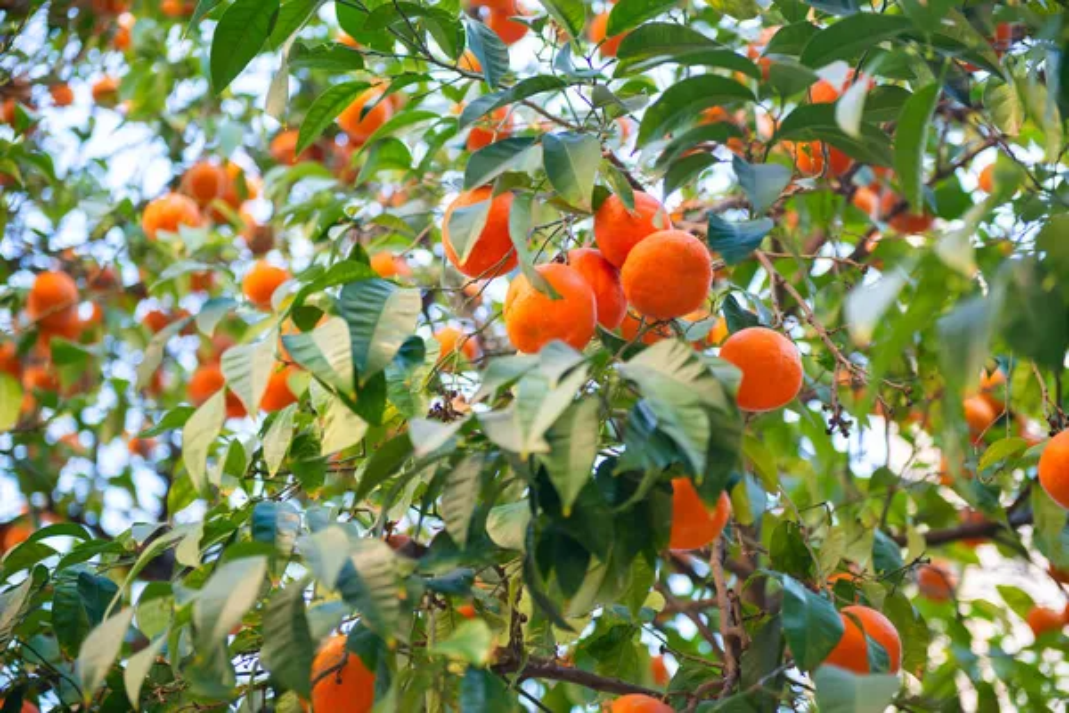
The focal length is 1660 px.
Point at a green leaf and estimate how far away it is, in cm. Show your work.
Location: (676, 50)
Opposite edges: (620, 45), (756, 65)
Apparent size = √((756 - 620)² + (65 - 45)²) = 137 px
Real size ≈ 10.5 cm
Depth = focal length × real size / apparent size = 1660 × 10.5 / 137 = 127.2 cm
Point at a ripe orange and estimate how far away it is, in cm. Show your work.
Location: (549, 312)
Opposite edges: (505, 323), (594, 298)
Apparent size = √((594 - 505)² + (323 - 298)²) = 92 px
Real size ≈ 6.8 cm
Depth = focal length × real size / apparent size = 1660 × 6.8 / 92 = 122.7 cm
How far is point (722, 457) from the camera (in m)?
1.118
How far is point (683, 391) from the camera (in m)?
1.071
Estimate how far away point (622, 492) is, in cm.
116.9
